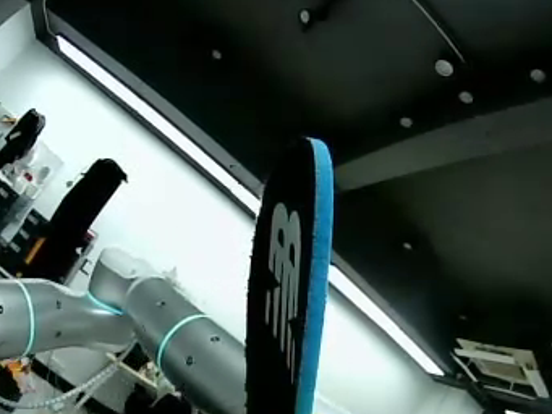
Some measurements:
Measured from the camera, the surface at (250, 62) is 2.9 m away.
Of the two, the surface at (127, 382) and the surface at (248, 159), the farther is the surface at (248, 159).
The surface at (382, 207) is at a depth of 3.4 m.
When the surface at (402, 107) and the surface at (107, 228) are compared by distance to the camera, the closer is the surface at (402, 107).
The distance from the camera to the surface at (510, 236) comes out to 2.4 m.
A string stretched from the surface at (510, 236) to the surface at (107, 228) would measure 3.5 m.
